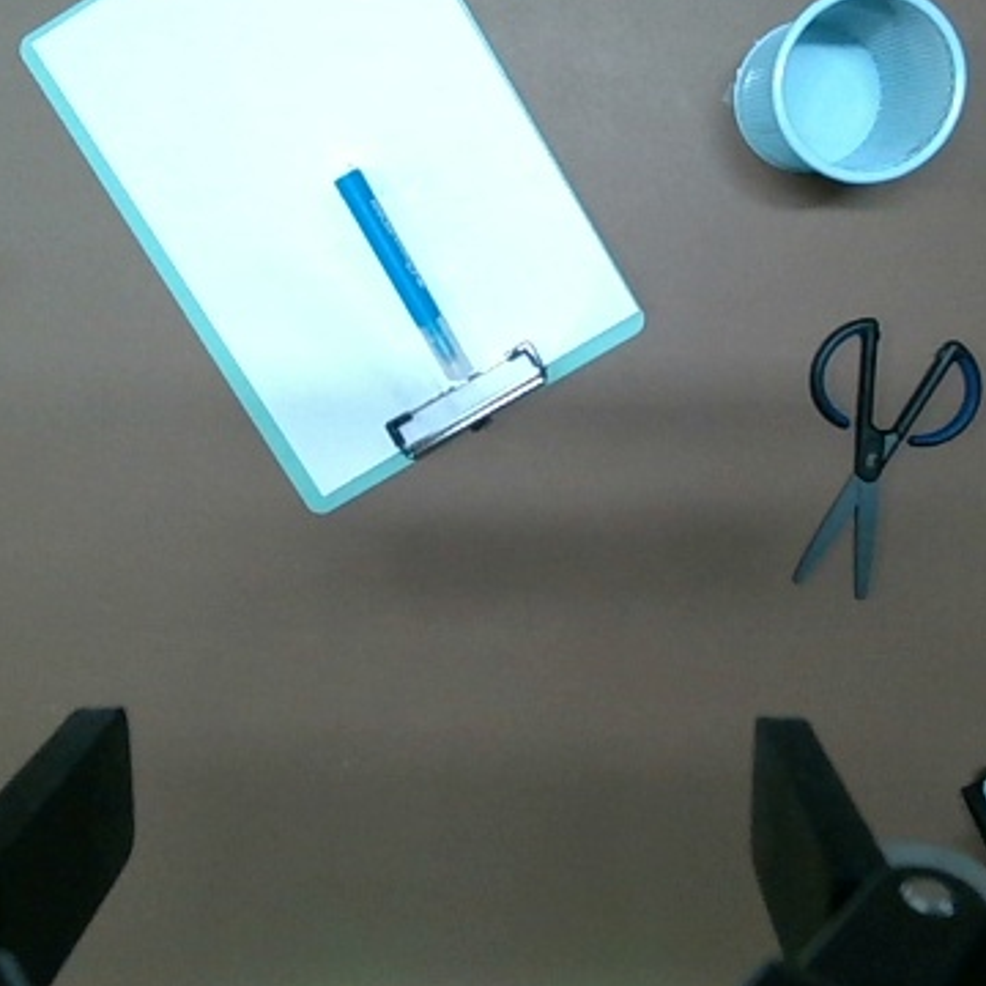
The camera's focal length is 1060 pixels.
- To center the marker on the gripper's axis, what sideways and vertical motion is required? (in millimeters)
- You'd go 51 millimetres left and 58 millimetres up.
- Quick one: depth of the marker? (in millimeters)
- Around 578 millimetres.
